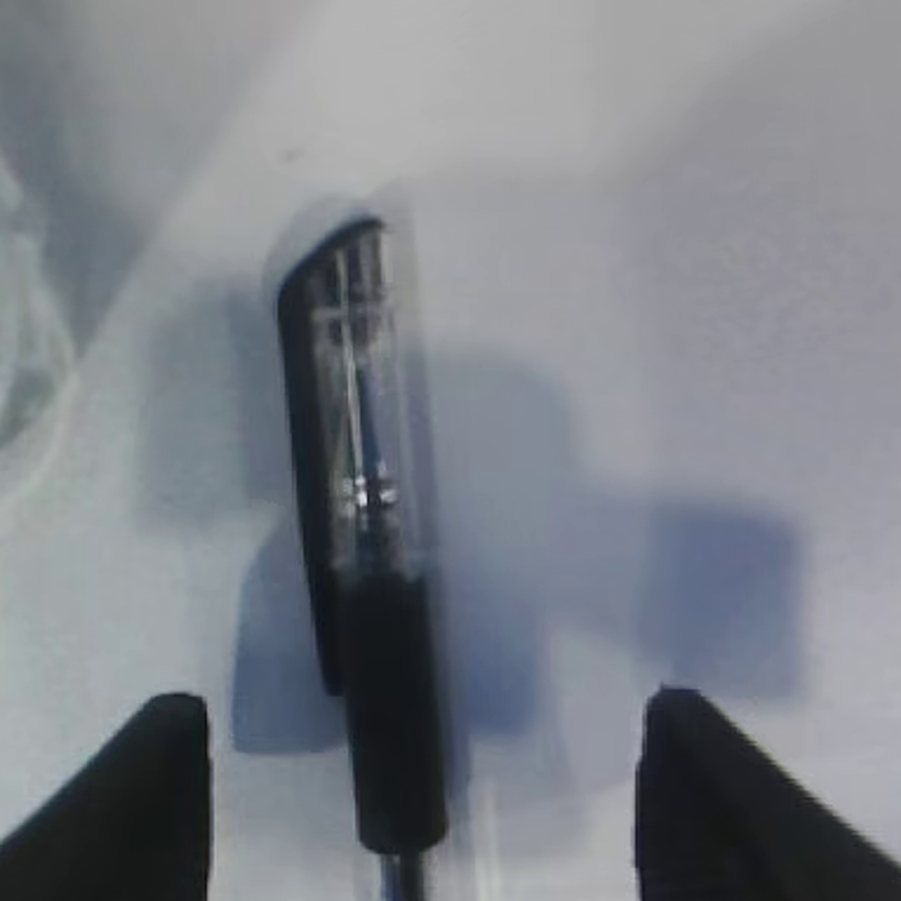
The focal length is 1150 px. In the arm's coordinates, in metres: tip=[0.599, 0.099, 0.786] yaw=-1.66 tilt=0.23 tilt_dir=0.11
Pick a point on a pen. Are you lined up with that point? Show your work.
Pen: pixel (365, 568)
Where the gripper would land: (423, 755)
Error right in the picture ≈ -0.007 m
Error up in the picture ≈ 0.021 m
Picture right, in the arm's axes = (cos(yaw), sin(yaw)) = (cos(-1.66), sin(-1.66)) = (-0.089, -0.996)
Picture up, in the arm's axes = (-sin(yaw), cos(yaw)) = (0.996, -0.089)
Move = error right × picture right + error up × picture up = -0.007 × (-0.089, -0.996) + 0.021 × (0.996, -0.089) = (0.022, 0.005) m
Target = tip + move = (0.599, 0.099) + (0.022, 0.005) = (0.621, 0.104) m
Distance to move = √(0.022² + 0.005²) = 0.023 m
Lined up (within 0.02 m)? 0.023 ≥ 0.02, so no
